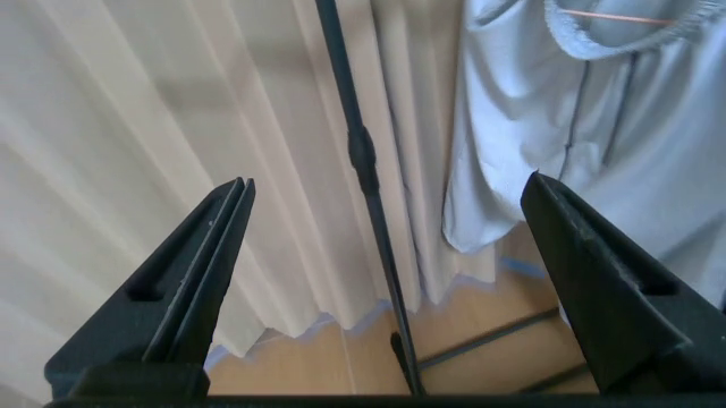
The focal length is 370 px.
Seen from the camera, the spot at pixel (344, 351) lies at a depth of 113 cm.
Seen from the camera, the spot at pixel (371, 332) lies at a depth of 116 cm.
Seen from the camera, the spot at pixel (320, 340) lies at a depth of 117 cm.
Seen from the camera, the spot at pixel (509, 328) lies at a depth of 110 cm.
